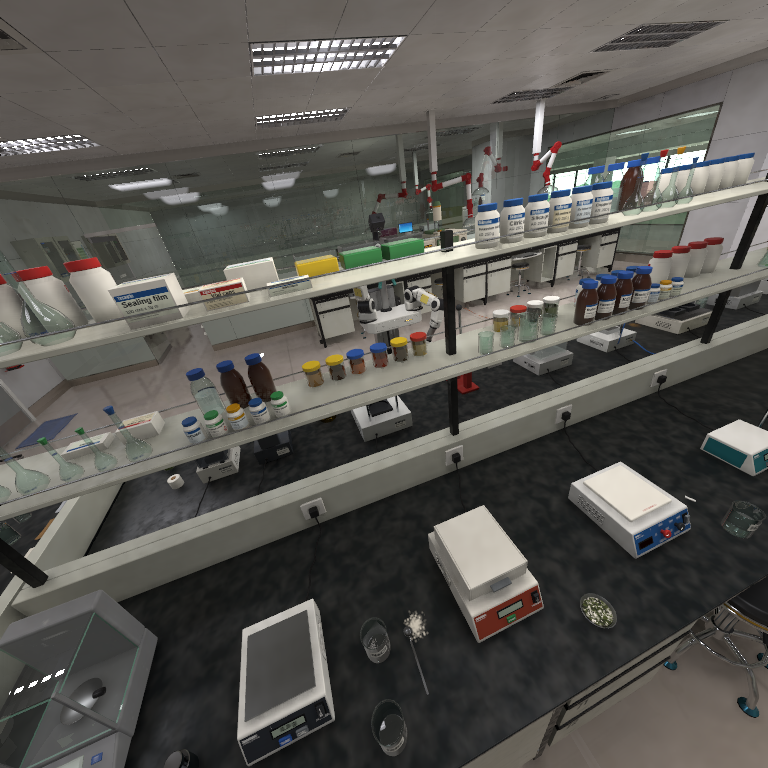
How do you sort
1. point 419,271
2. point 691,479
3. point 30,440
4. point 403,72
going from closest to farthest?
point 419,271, point 691,479, point 403,72, point 30,440

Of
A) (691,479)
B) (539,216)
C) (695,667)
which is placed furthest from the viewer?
(695,667)

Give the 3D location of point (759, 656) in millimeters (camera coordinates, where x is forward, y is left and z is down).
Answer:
(1348, -1632, 1184)

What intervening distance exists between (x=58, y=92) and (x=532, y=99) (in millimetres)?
6117

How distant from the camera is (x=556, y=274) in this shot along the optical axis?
19.712 ft

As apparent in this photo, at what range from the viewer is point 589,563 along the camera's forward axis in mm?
994

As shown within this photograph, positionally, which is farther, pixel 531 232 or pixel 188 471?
pixel 188 471

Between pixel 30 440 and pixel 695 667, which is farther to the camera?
pixel 30 440

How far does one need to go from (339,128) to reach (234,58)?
2989 mm

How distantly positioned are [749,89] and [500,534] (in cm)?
792.4

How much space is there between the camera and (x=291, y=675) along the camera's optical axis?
78.3 cm

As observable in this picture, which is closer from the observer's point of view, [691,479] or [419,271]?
[419,271]

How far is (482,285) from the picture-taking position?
5580mm

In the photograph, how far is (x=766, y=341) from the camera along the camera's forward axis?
1815 millimetres

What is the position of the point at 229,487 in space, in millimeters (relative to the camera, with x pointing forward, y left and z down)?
(1518, 756, 507)

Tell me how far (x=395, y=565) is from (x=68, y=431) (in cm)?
502.1

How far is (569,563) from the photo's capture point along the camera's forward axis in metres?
1.003

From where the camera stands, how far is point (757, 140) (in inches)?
184.50

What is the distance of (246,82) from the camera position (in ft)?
8.949

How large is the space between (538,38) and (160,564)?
4.726m

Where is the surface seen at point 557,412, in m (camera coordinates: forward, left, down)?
(1.447, -0.810, 0.133)

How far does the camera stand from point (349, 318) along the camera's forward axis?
5.038m

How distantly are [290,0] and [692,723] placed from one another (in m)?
4.004
